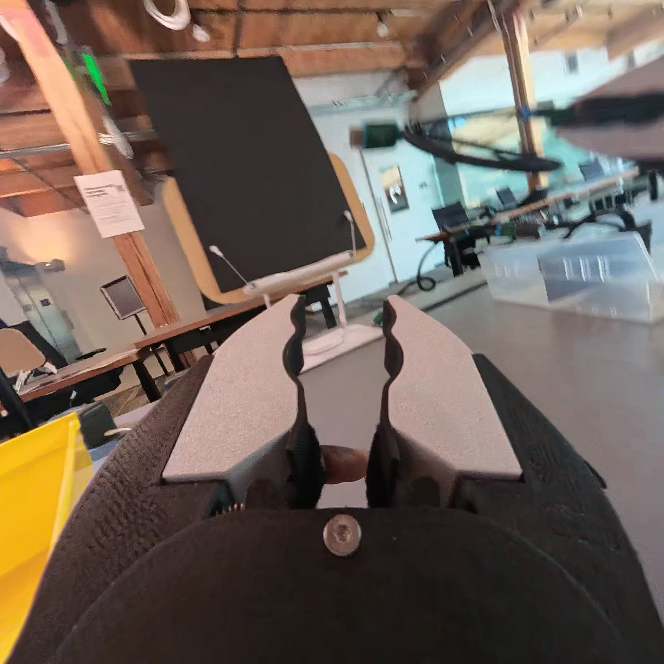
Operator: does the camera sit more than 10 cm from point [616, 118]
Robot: yes
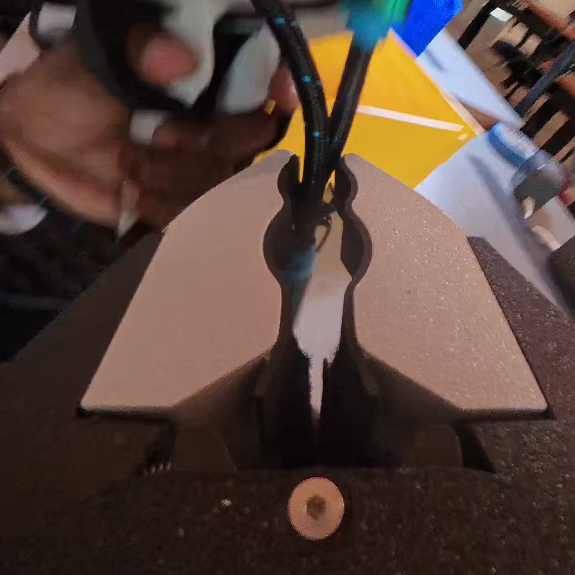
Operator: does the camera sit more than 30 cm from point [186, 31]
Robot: no
